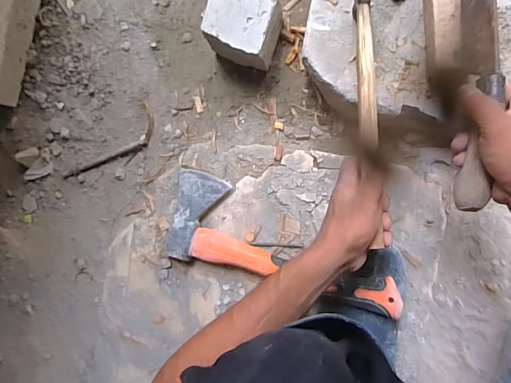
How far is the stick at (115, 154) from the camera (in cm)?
71.1
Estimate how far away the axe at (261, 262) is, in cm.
59.3
